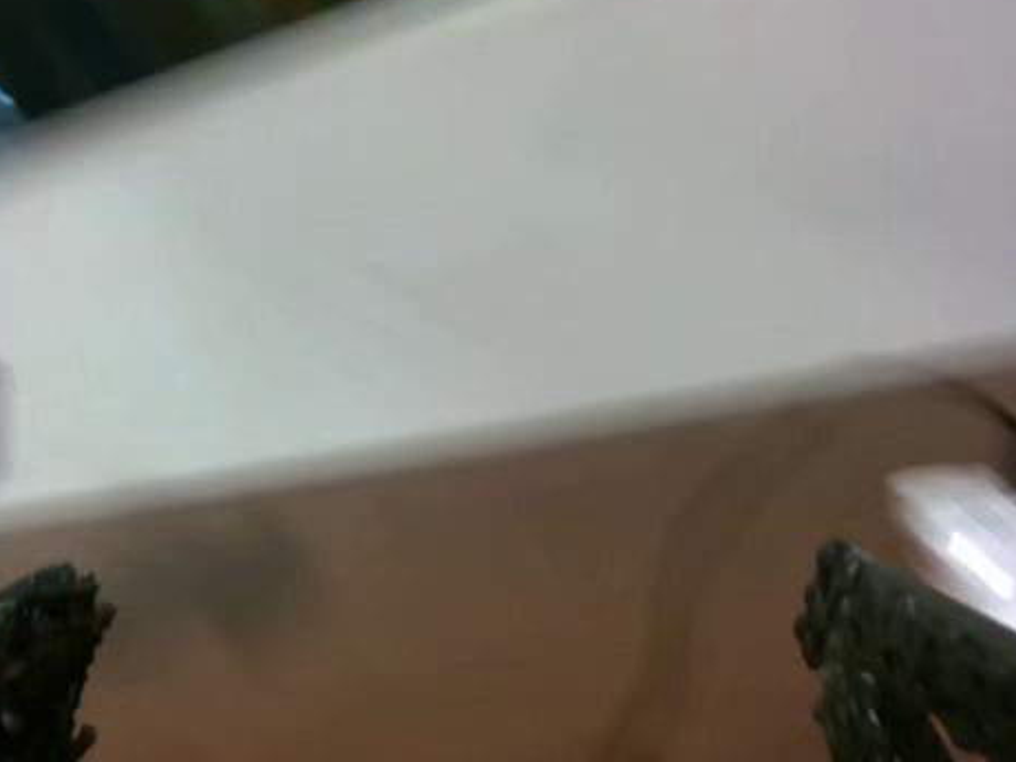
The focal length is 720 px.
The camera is 28.2 cm above the table.
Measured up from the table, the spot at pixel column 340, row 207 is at 23.2 cm.
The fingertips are 22.1 cm off the table.
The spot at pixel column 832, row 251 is 9.7 cm above the table.
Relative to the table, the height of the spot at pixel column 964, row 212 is 10.4 cm.
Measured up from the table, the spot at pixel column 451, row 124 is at 27.1 cm.
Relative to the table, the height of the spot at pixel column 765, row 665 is 0.0 cm.
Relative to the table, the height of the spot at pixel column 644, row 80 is 26.1 cm.
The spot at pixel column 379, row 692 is 0.0 cm above the table.
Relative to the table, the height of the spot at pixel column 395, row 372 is 7.4 cm.
